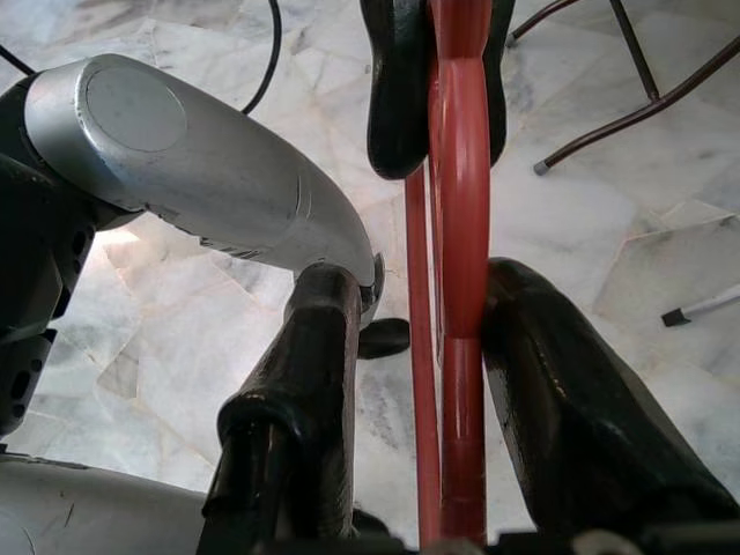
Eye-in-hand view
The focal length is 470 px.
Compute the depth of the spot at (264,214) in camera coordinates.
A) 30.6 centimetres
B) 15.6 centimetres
A) 30.6 centimetres
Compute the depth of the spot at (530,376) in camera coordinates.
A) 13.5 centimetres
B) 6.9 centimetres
B) 6.9 centimetres
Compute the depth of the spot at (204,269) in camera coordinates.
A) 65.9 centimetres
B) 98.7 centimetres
B) 98.7 centimetres
